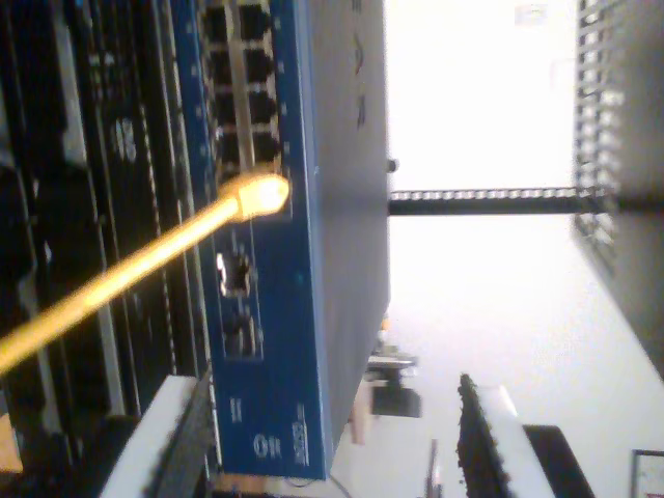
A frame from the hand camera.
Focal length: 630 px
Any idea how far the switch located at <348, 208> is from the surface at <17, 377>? ~15.5 cm
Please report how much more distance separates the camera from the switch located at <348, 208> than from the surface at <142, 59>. ~8.1 cm
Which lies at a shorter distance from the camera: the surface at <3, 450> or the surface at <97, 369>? the surface at <97, 369>
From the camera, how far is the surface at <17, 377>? ~25.5 cm
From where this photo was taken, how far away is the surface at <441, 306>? ~279.4 cm
